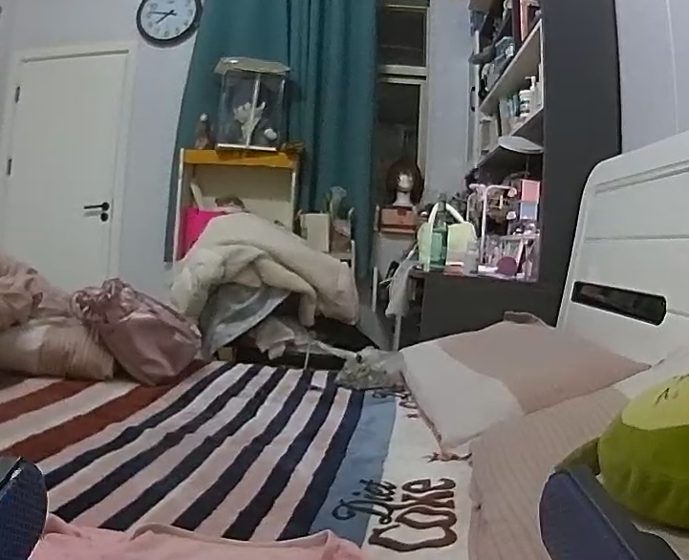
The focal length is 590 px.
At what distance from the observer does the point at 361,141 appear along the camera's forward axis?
314.3 centimetres

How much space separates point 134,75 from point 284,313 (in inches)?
81.82

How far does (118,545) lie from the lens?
1.783 ft

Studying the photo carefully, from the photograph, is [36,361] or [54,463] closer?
[54,463]

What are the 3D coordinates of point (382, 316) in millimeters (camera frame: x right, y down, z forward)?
(155, 148, 2380)

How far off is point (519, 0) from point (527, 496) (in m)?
1.979

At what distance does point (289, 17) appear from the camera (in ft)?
10.357

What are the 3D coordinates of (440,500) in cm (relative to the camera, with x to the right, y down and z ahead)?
(13.5, 29.9, 76.0)

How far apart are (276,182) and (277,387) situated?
1.924 metres

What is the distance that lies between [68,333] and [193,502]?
66.7cm

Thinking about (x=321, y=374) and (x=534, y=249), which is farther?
(x=534, y=249)

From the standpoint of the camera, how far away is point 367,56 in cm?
312.6

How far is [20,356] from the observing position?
3.679ft

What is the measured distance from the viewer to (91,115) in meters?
3.315

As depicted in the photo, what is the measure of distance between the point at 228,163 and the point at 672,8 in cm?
236.8

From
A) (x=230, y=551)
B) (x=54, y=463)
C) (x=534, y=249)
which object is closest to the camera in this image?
(x=230, y=551)

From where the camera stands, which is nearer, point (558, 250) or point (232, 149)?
point (558, 250)

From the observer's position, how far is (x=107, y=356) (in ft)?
3.987

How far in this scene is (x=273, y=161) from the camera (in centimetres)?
304.0

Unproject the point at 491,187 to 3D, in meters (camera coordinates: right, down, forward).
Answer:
(0.630, -0.391, 2.441)

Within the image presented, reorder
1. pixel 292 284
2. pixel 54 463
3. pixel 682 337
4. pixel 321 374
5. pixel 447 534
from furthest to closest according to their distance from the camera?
pixel 292 284 → pixel 321 374 → pixel 682 337 → pixel 54 463 → pixel 447 534

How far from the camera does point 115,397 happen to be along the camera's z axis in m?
1.118

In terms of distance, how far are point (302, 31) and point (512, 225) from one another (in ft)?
5.622
